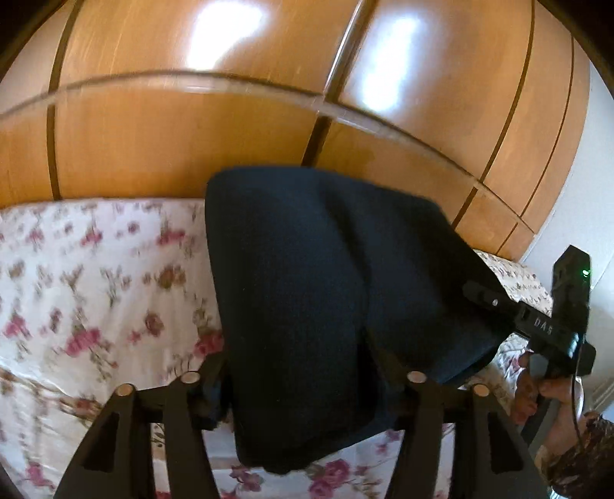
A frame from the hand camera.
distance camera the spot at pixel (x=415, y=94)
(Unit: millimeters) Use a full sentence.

Along the camera's viewing axis, the spot at pixel (x=415, y=94) is 257 mm out.

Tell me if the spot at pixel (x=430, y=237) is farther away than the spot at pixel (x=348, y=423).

Yes.

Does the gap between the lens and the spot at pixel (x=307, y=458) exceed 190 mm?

No.

